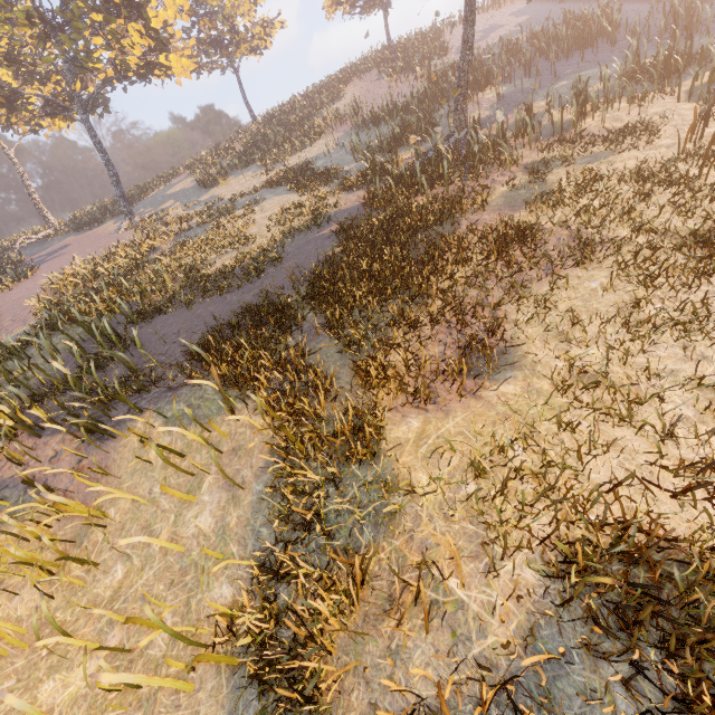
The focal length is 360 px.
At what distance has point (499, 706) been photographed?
2.77 m

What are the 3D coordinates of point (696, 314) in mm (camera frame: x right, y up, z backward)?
(4968, 630, -5238)

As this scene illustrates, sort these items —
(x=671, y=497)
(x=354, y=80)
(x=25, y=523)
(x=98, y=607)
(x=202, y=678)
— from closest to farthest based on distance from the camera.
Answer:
(x=671, y=497), (x=202, y=678), (x=98, y=607), (x=25, y=523), (x=354, y=80)

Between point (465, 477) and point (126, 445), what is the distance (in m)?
6.48

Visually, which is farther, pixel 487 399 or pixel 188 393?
pixel 188 393

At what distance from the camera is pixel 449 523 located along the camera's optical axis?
3.82m

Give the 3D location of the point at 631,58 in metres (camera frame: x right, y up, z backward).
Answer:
(9.88, 10.76, -12.88)

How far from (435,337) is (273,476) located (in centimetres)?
366

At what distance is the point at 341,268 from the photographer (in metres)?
9.54

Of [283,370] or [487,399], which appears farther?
[283,370]

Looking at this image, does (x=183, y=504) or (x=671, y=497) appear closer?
(x=671, y=497)

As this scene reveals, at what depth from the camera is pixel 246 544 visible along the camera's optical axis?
504 centimetres

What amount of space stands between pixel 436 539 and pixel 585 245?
6436mm

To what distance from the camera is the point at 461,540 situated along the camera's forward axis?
11.9ft

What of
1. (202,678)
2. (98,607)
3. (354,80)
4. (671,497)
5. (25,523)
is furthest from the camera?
(354,80)

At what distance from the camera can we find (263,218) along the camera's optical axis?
16906 millimetres

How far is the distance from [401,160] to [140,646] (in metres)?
13.5

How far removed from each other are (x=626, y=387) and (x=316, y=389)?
4.54m

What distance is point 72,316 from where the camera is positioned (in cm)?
1284

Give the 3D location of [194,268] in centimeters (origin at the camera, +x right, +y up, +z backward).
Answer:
(-607, 332, -1334)

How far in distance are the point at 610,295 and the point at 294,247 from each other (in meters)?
9.46

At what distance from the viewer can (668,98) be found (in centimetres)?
1134

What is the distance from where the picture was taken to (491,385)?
218 inches
